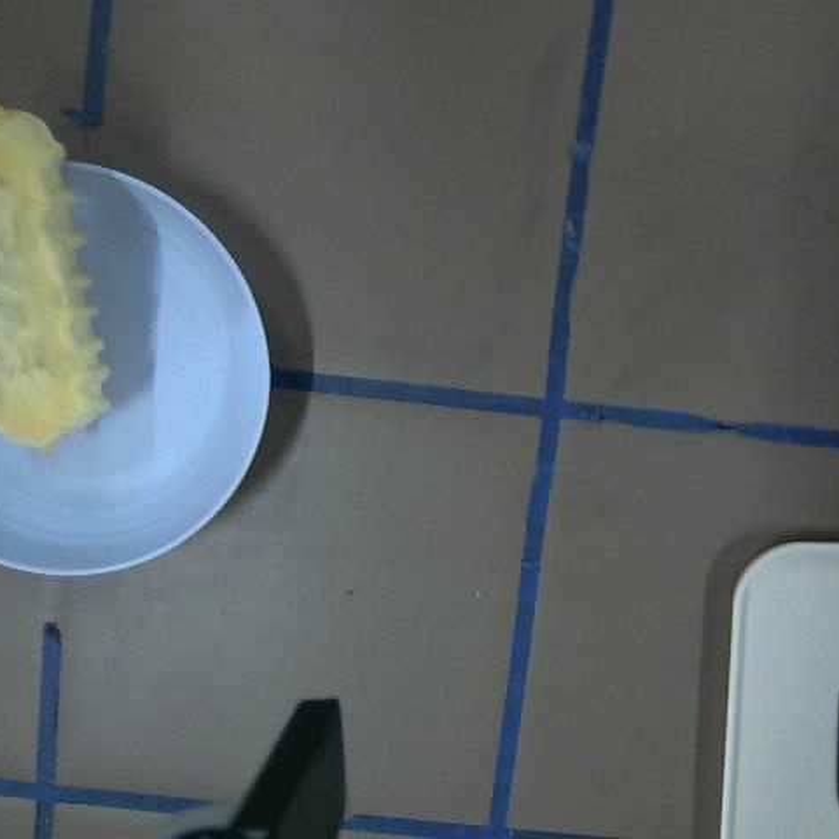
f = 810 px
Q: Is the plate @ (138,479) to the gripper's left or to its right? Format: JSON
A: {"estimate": "left"}
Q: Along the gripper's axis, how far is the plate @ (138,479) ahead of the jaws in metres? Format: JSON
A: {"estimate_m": 0.256}
